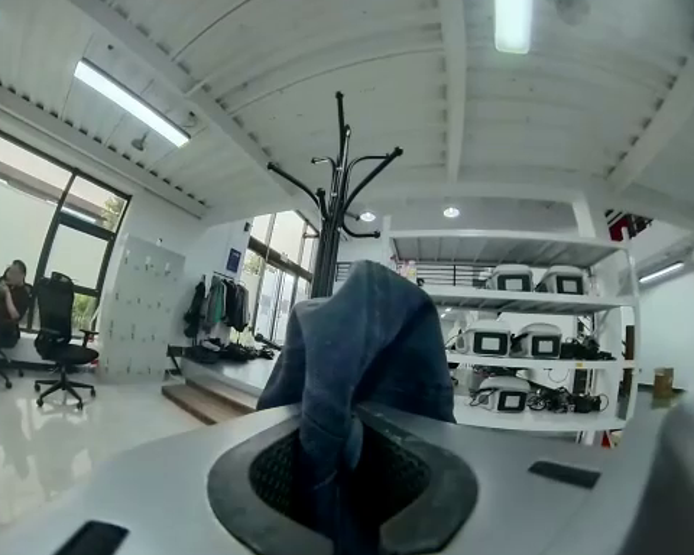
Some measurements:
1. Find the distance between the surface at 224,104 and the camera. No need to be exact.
about 1.5 meters
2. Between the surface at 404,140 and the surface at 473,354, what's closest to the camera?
the surface at 473,354
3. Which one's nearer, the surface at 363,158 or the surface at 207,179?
the surface at 363,158
